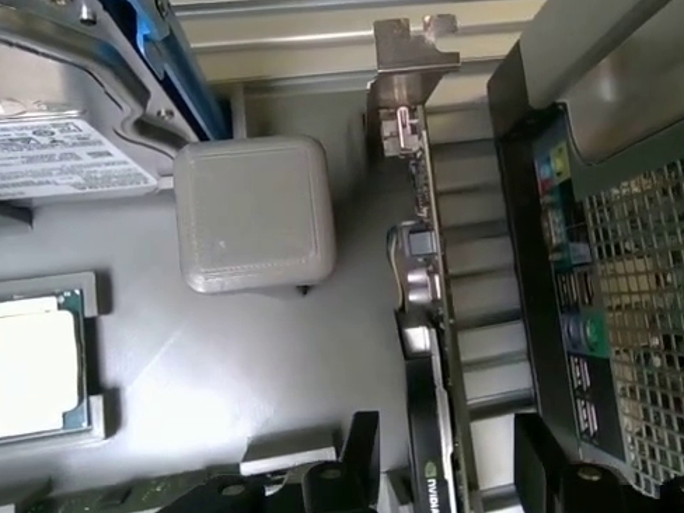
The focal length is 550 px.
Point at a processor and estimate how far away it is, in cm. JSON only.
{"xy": [16, 363], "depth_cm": 20.4}
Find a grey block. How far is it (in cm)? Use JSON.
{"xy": [255, 217], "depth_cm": 10.1}
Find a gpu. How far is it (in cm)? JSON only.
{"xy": [429, 302], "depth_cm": 16.6}
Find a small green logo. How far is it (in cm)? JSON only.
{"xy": [431, 470], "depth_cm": 16.0}
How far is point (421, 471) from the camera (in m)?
0.161
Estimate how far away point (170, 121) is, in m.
0.160
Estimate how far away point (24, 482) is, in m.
0.208
